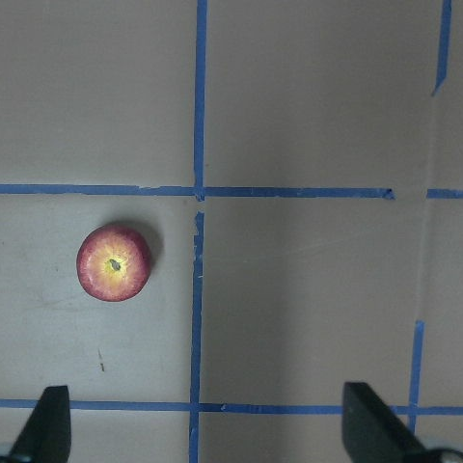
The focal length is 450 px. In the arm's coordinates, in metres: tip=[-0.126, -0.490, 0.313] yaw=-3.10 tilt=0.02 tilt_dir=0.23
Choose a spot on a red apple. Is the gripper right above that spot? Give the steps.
Red apple: at (113, 260)
Spot straight below the gripper: (185, 254)
Offset right in the image ≈ -0.070 m
Offset up in the image ≈ 0.004 m
Image right, in the arm's axes = (cos(yaw), sin(yaw)) = (cos(-3.10), sin(-3.10)) = (-0.999, -0.042)
Image up, in the arm's axes = (-sin(yaw), cos(yaw)) = (0.042, -0.999)
Move = offset right × image right + offset up × image up = -0.070 × (-0.999, -0.042) + 0.004 × (0.042, -0.999) = (0.070, -0.001) m
Target = tip + move = (-0.126, -0.490) + (0.070, -0.001) = (-0.056, -0.491) m
Distance to move = √(0.070² + (-0.001)²) = 0.070 m
Lined up (within 0.02 m)? 0.070 ≥ 0.02, so no
